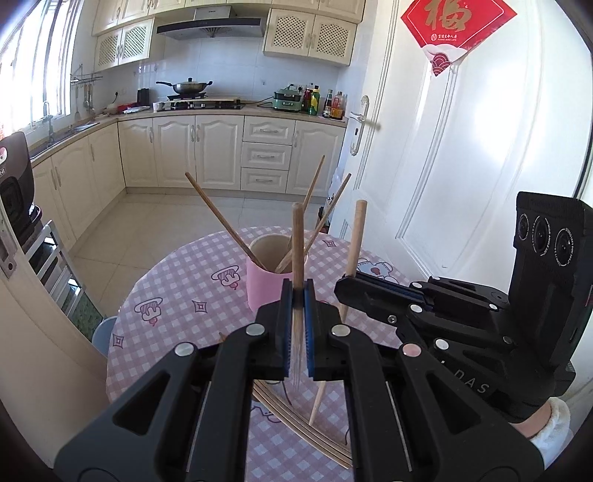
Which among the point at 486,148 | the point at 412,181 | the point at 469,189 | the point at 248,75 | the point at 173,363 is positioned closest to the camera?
the point at 173,363

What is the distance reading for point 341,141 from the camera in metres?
1.773

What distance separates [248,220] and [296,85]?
4.551 feet

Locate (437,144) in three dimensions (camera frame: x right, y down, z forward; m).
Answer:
(0.349, -0.210, 0.469)

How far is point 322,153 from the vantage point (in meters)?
1.821

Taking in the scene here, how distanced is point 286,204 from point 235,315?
1.691 metres

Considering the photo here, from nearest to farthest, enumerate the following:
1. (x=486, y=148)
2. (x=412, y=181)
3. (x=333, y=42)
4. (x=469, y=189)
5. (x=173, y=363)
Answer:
(x=173, y=363), (x=486, y=148), (x=469, y=189), (x=412, y=181), (x=333, y=42)

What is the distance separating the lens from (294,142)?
68.99 inches

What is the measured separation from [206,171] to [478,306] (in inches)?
79.15

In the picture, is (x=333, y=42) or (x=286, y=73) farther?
(x=286, y=73)

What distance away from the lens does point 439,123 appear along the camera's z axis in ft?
1.461

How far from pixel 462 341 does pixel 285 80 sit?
7.663 feet

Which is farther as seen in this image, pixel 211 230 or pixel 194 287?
pixel 211 230

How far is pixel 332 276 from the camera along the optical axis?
1.384ft

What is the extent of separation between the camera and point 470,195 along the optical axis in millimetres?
391

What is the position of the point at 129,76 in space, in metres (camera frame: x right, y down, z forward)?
(-1.808, -1.625, 1.526)

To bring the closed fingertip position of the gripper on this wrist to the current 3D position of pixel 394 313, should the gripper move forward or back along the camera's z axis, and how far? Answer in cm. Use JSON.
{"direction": "back", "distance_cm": 2.4}

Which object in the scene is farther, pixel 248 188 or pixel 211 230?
pixel 248 188

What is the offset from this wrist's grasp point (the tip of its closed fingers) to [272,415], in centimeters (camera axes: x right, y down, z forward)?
(-3.1, 19.2, 7.7)

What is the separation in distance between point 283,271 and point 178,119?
1800 mm

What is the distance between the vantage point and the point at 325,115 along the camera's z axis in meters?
1.734

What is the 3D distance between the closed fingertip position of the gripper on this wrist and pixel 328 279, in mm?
296

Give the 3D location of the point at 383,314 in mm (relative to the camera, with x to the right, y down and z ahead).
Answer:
(45, 46, 110)

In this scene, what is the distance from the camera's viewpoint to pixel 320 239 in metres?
0.509

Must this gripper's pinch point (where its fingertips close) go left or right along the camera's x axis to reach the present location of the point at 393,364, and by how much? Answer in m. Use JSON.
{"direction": "right", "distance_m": 0.033}

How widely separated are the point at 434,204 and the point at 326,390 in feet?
1.602

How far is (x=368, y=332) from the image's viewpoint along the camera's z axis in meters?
0.327
